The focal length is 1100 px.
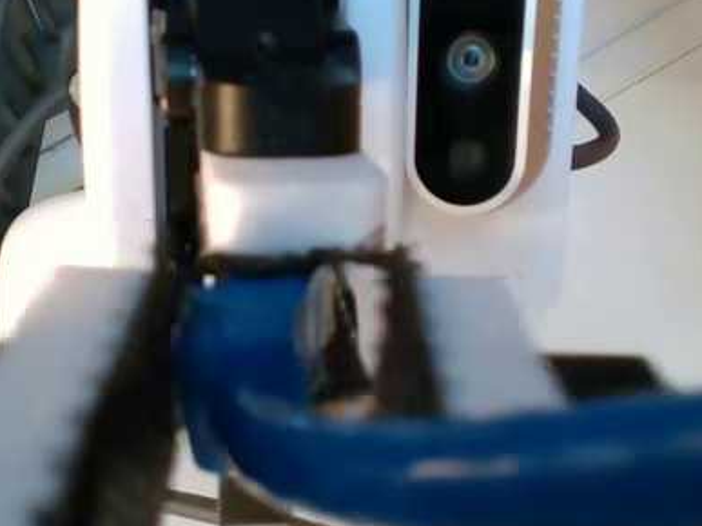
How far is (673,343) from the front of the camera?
1.77 m

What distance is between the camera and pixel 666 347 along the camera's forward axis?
176.2 cm

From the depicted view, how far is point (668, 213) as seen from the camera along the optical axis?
1.83m

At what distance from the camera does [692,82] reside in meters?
1.90

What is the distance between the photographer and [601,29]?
6.207 feet

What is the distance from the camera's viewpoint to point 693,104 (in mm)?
1885

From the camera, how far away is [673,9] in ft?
6.32

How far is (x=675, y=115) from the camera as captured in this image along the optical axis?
6.149 feet

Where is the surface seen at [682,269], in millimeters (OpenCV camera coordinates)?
(530, 11, 1803)

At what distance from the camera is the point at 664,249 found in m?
1.81
